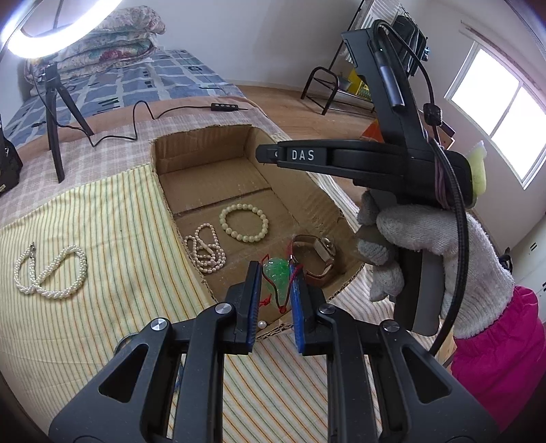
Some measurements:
**Judge whether the spot at <242, 118> lies more than 1000 mm away from the camera. Yes or no?**
no

**Tell me by how much the spot at <272, 179> is farther from the camera than the spot at <229, 383>.**
166 mm

**Work out how far the spot at <160, 55> is from the camera's viewpoint.**
826 mm

**Along the viewing direction, how far away is the spot at <162, 244>?**
212 mm

**Camera-wise, the spot at <400, 72> or the spot at <236, 144>, which is closer?**
the spot at <400, 72>

**Give me the direct distance from the spot at <160, 55> to the spot at <229, 383>.**
1435 mm

